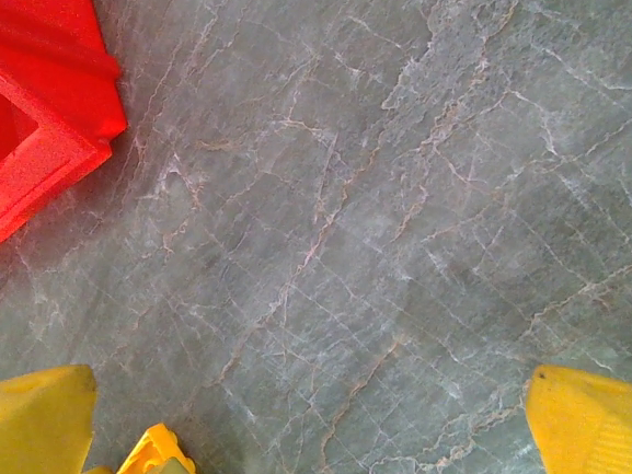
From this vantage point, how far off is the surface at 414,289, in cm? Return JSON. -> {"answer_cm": 15.4}
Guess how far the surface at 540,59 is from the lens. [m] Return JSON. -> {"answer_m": 0.132}
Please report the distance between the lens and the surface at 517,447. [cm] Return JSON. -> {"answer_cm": 13.8}
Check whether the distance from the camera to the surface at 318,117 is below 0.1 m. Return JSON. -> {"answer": false}
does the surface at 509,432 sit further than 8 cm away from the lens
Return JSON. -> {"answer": true}
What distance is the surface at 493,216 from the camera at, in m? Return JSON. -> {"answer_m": 0.140}
